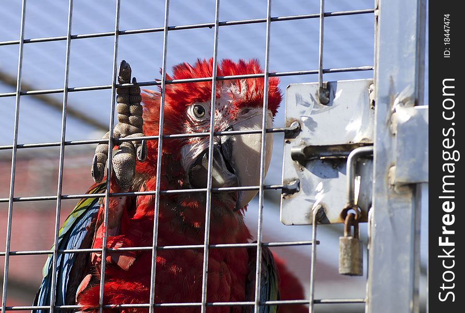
Input: I'm curious how wide the metal latch plate near (x=316, y=147) is. Tell me briefly.
Output: About 0.07 m, judging by the image.
Input: At what distance from the camera does the metal latch plate near (x=316, y=147) appear? Tell me briefly.
Output: Close to 0.78 m.
Input: How long is the rusty padlock near (x=350, y=249), as best you can tell? Tell me briefly.
Output: I'd say 0.05 m.
Input: What is the maximum extent of the metal latch plate near (x=316, y=147)? Tell me briefly.
Output: around 0.12 m
